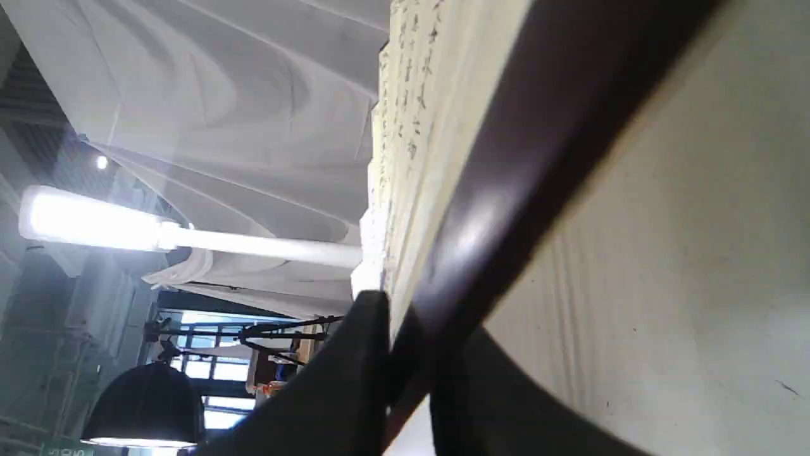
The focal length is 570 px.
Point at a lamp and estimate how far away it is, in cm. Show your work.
Location: (147, 412)
Opposite edges: (96, 403), (202, 406)
Apparent span = sqrt((202 - 96)^2 + (406 - 403)^2) = 106 px
True span ≈ 63.2 cm
Distance = focal length * true span / apparent span = 570 * 63.2 / 106 = 339.8 cm
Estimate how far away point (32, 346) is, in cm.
461.7
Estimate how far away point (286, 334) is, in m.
3.104
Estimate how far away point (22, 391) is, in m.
4.514
